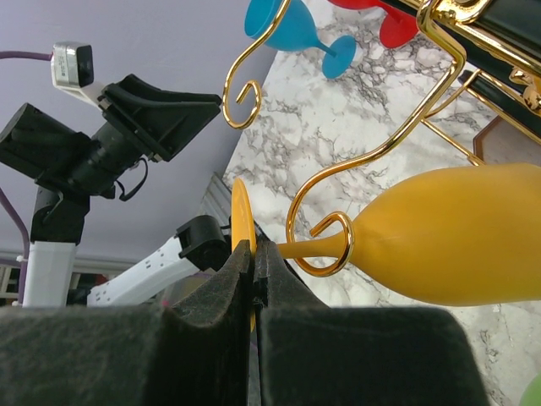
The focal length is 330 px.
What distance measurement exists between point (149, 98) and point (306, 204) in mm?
297

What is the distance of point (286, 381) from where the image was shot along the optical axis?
0.099 ft

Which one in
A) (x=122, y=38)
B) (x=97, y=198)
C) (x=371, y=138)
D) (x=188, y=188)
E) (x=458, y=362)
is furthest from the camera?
(x=188, y=188)

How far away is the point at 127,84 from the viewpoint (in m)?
0.370

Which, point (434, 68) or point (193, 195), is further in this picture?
point (193, 195)

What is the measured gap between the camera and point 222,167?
0.861 meters

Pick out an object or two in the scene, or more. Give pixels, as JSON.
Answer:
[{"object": "yellow wine glass", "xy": [448, 233]}]

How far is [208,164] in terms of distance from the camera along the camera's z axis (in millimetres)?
841

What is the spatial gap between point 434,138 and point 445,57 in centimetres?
10.6

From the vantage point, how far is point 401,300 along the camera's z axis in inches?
15.56

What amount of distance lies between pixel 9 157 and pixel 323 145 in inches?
16.67

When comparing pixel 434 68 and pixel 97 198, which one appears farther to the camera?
pixel 97 198

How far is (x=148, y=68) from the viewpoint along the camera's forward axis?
0.669m

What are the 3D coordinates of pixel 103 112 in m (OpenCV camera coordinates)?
(-0.181, -0.099, 0.354)

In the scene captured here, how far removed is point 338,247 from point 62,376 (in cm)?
14.1

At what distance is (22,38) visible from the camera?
0.557m

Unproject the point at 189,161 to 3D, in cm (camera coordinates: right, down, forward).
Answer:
(-20.1, -10.4, 81.4)

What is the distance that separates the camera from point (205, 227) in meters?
0.565
